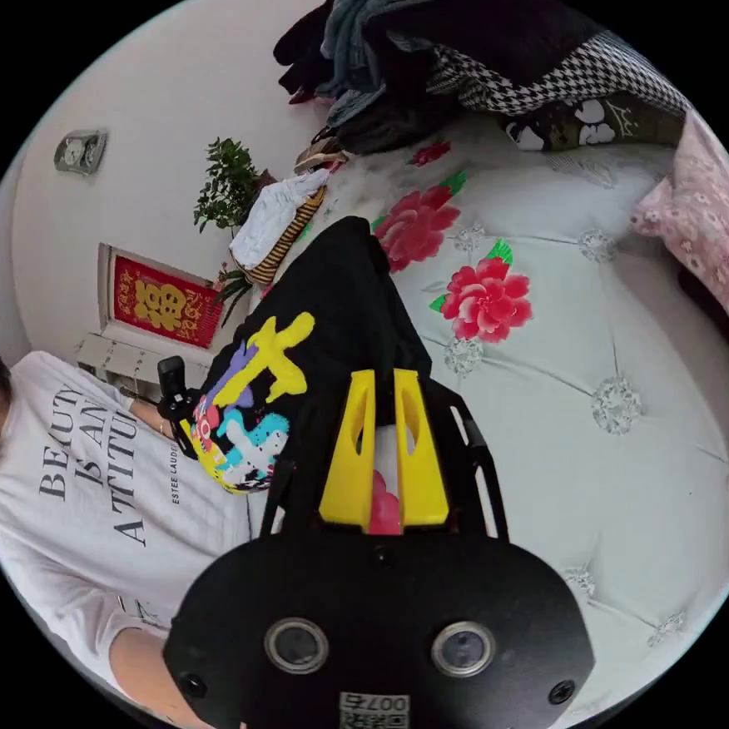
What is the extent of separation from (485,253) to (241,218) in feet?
3.483

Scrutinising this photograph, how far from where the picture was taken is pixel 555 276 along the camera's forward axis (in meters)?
0.136

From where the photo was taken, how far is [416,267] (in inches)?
9.73

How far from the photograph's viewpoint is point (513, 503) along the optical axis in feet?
0.390

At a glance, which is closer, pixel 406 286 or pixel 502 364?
pixel 502 364

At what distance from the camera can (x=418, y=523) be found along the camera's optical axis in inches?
2.16

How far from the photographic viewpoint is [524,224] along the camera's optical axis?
163 millimetres

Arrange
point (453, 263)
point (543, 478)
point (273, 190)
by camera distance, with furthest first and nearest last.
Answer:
point (273, 190), point (453, 263), point (543, 478)

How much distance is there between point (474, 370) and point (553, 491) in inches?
4.15

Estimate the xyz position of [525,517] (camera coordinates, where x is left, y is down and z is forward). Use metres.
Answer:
(-0.105, 0.099, 0.109)

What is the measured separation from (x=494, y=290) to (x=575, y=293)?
0.221 feet

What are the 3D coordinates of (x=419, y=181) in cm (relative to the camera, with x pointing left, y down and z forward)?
(-8.0, -28.4, 29.3)

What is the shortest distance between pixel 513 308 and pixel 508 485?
0.433ft

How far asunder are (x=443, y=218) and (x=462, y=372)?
191 millimetres

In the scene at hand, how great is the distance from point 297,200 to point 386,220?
0.407m

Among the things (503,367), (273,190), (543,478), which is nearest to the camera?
(543,478)

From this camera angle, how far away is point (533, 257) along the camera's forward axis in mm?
153

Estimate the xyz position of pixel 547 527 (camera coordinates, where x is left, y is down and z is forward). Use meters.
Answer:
(-0.116, 0.102, 0.096)

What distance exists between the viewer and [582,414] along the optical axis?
104 millimetres

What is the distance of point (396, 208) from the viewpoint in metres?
0.312

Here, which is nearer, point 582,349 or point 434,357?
point 582,349

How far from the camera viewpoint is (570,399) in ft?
0.369

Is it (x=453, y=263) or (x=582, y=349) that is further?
(x=453, y=263)
